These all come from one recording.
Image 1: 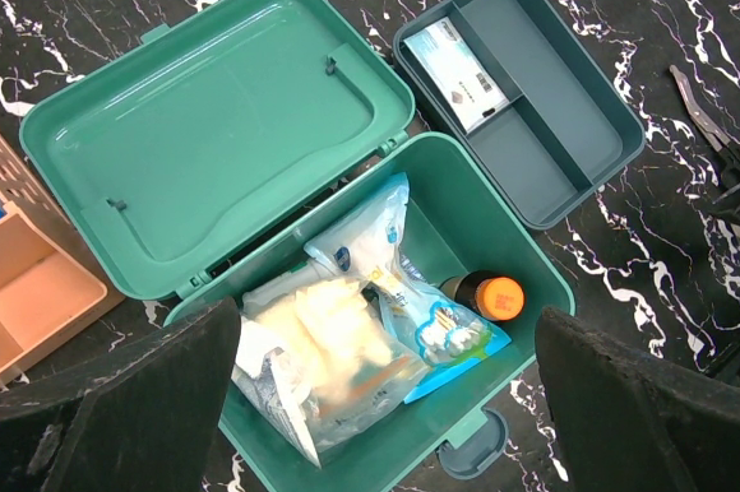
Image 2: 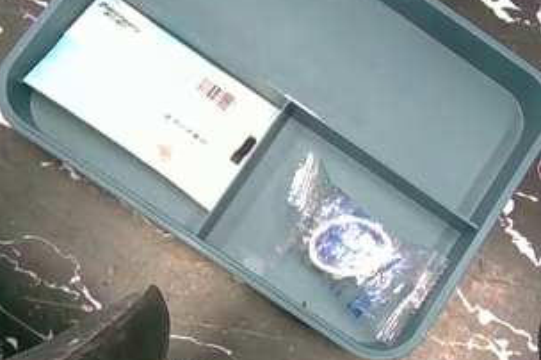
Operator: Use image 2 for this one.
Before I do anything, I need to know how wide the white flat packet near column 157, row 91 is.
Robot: around 5.6 centimeters
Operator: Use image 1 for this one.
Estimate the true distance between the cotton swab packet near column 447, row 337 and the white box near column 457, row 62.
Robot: around 25.4 centimeters
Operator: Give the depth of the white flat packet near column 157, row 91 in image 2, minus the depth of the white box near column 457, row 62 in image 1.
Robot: -13.4 centimeters
